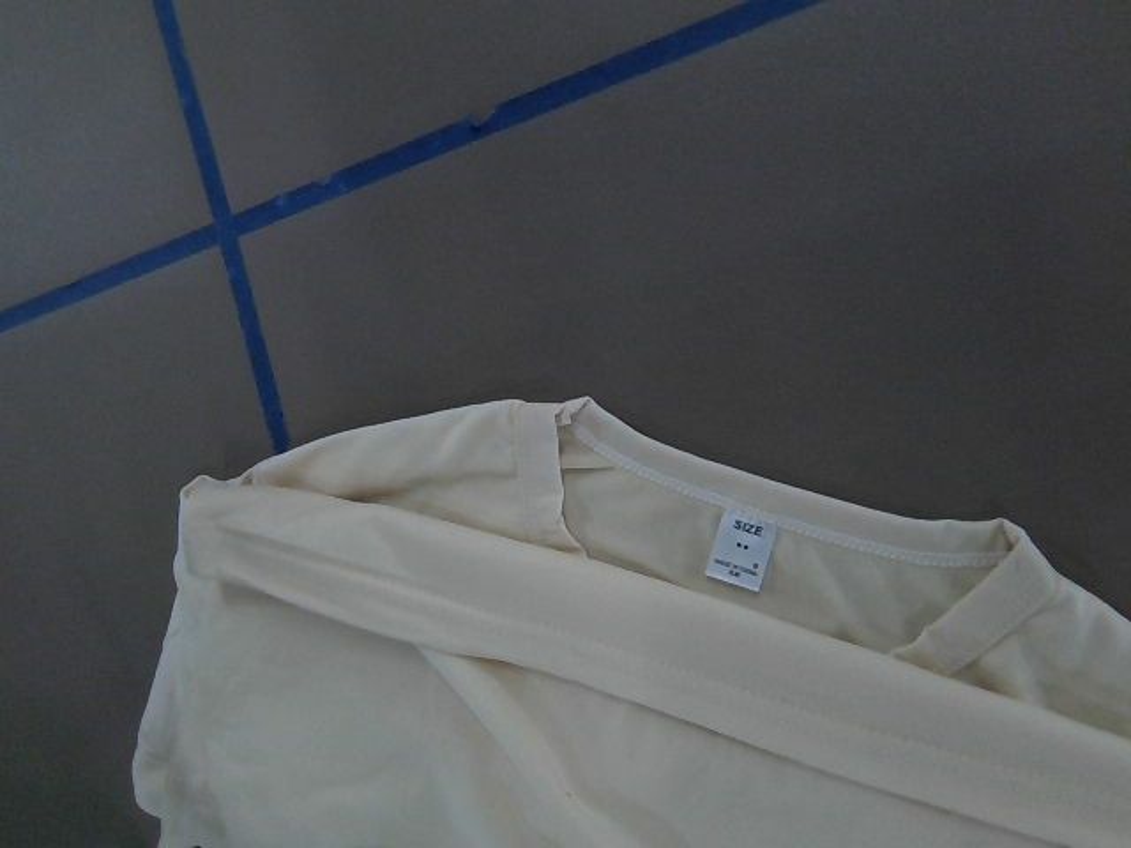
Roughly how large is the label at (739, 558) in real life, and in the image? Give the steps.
Physical span ≈ 2.5 cm
Opposite edges: (732, 583), (751, 518)
Span in the image = √((751 − 732)² + (583 − 518)²) = 68 px
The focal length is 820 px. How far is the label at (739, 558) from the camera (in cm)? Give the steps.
Distance = focal length × physical span / span in the image = 820 × 2.5 / 68 = 30.1 cm
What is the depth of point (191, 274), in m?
0.37
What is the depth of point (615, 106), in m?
0.31
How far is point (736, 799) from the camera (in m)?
0.31
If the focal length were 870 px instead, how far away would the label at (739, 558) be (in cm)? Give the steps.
Distance = focal length × physical span / span in the image = 870 × 2.5 / 68 = 32.0 cm
